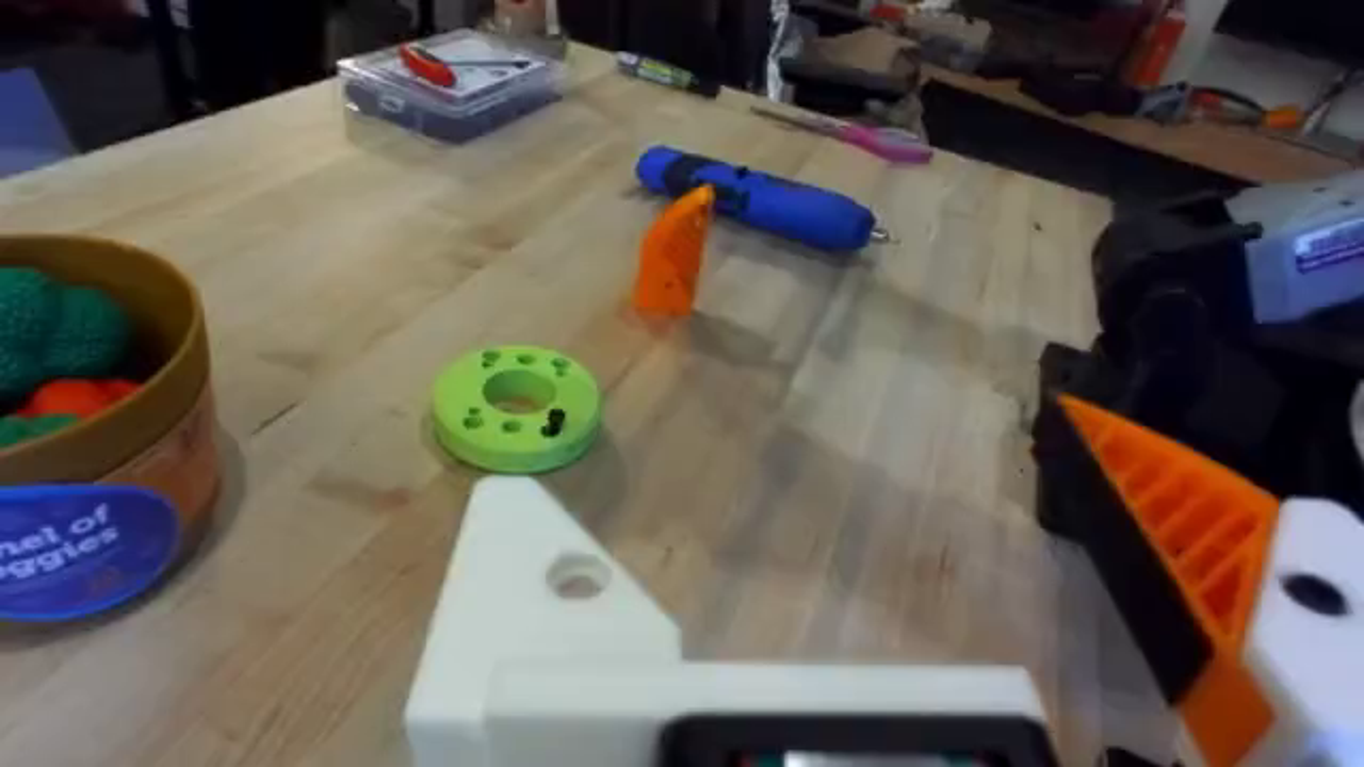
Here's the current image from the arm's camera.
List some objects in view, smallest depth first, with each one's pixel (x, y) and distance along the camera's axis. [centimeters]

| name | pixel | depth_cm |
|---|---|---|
| brown round basket | [160, 437] | 26.9 |
| orange toy vegetable | [58, 397] | 28.6 |
| green knitted vegetable | [50, 329] | 29.1 |
| green round disc | [497, 410] | 42.2 |
| orange plastic wedge | [672, 250] | 50.1 |
| blue electric screwdriver | [810, 216] | 62.2 |
| clear plastic box | [376, 84] | 68.6 |
| red utility knife | [418, 60] | 69.2 |
| pink handled tool | [891, 145] | 85.9 |
| black marker | [670, 75] | 91.8 |

